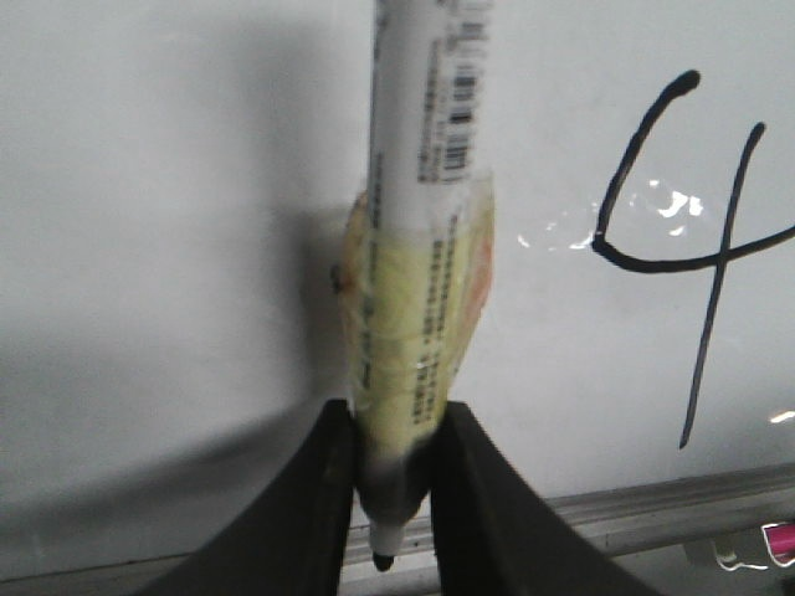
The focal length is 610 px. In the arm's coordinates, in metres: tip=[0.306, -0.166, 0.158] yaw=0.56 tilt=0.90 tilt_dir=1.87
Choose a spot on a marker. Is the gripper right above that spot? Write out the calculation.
Marker: at (422, 247)
Going straight down, the gripper lands at: (395, 447)
Gap right in the picture ≈ -0.011 m, after correcting for the viewing angle (in raw pixels, the point is right of the landing spot)
Gap up in the picture ≈ 0.019 m
Picture right, in the arm's axes = (cos(yaw), sin(yaw)) = (cos(0.56), sin(0.56)) = (0.847, 0.531)
Picture up, in the arm's axes = (-sin(yaw), cos(yaw)) = (-0.531, 0.847)
Move = gap right · picture right + gap up · picture up = -0.011 · (0.847, 0.531) + 0.019 · (-0.531, 0.847) = (-0.019, 0.010) m
New position = tip + move = (0.306, -0.166) + (-0.019, 0.010) = (0.287, -0.156) m
Length of the move = √((-0.019)² + 0.010²) = 0.021 m
Lined up (within 0.02 m)? 0.021 ≥ 0.02, so no
